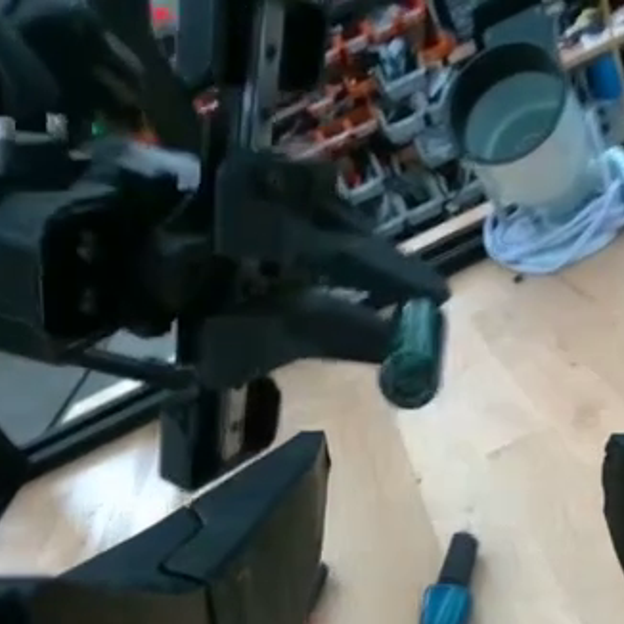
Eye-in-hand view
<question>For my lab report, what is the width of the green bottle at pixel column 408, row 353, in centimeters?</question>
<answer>about 1.5 cm</answer>
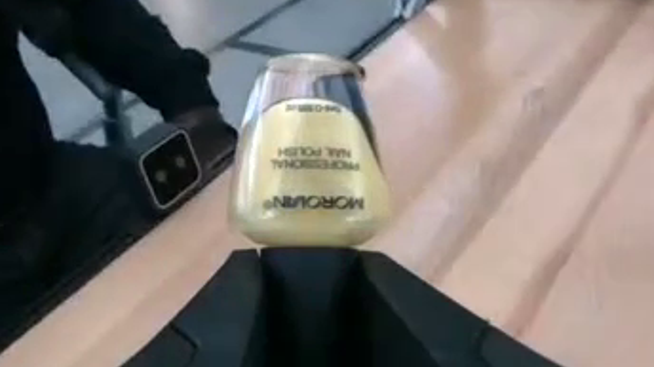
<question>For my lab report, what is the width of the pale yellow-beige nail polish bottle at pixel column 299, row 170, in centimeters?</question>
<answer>about 2.3 cm</answer>
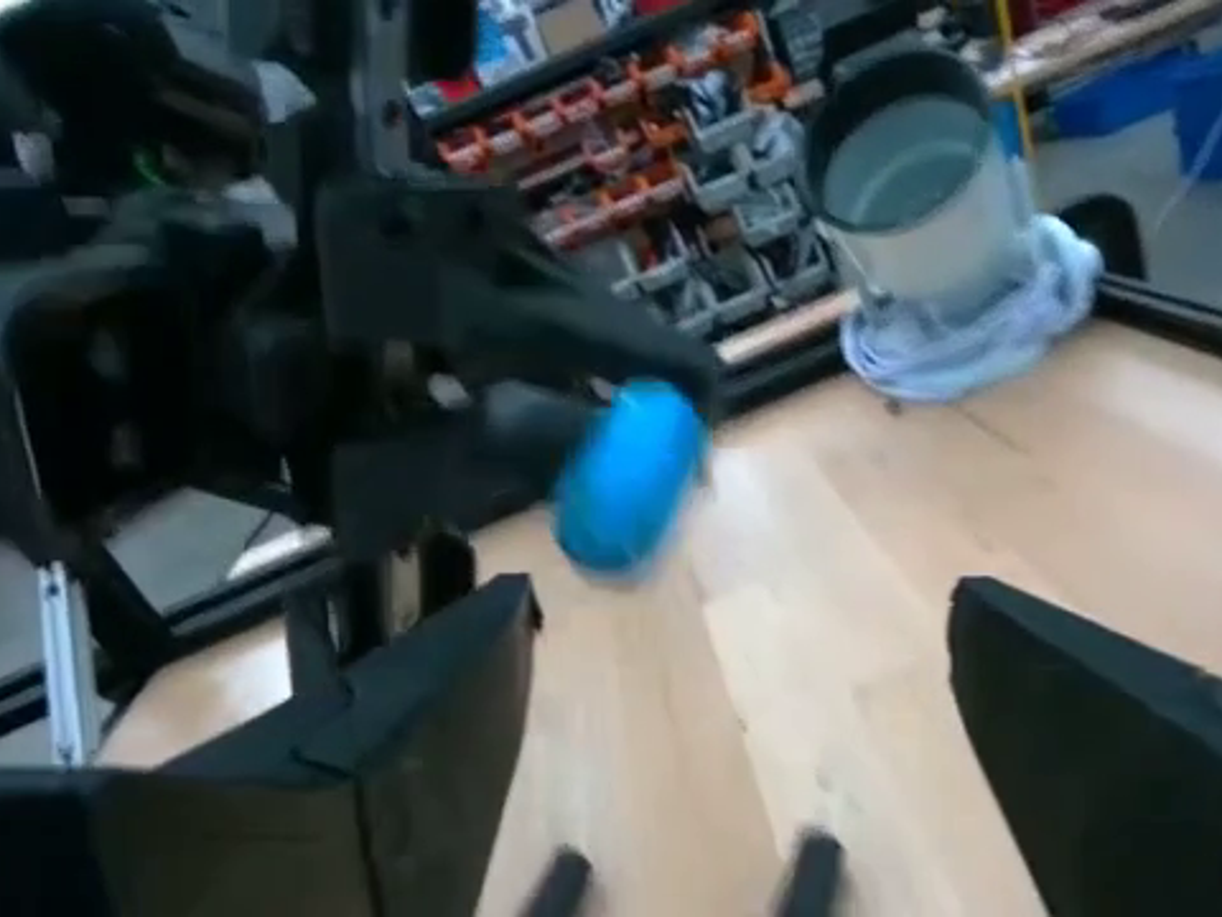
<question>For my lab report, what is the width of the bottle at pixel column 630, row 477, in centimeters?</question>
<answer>about 2.0 cm</answer>
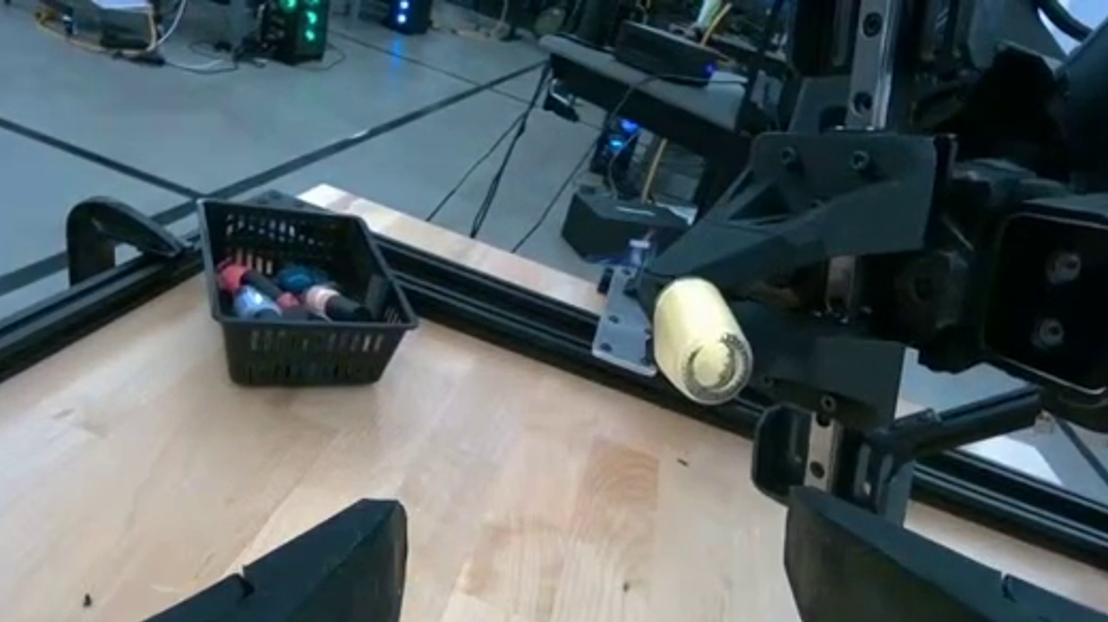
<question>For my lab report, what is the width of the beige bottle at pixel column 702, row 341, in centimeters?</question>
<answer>about 2.1 cm</answer>
